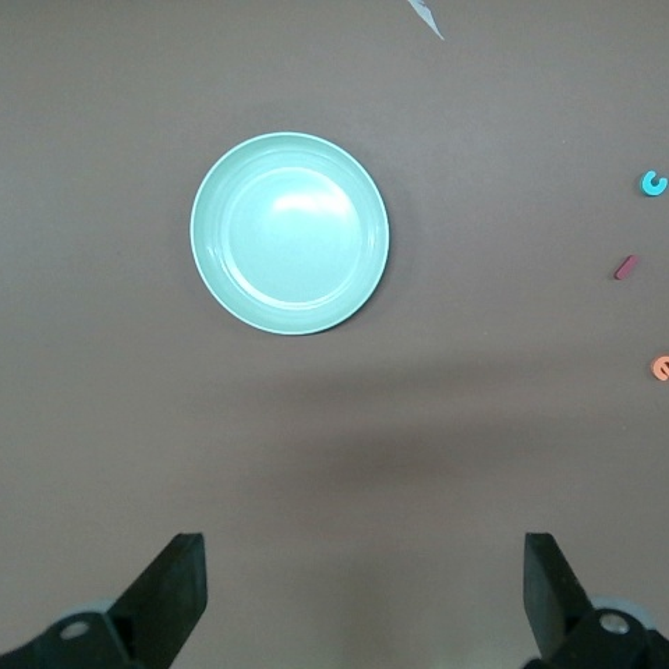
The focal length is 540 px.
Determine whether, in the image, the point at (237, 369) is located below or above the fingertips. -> Above.
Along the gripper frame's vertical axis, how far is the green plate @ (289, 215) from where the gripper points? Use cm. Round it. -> 16 centimeters up.
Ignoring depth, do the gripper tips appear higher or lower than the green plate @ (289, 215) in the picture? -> Lower.
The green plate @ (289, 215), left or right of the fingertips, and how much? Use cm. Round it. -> 10 centimeters left.
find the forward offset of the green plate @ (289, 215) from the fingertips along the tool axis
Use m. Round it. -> 0.40 meters.
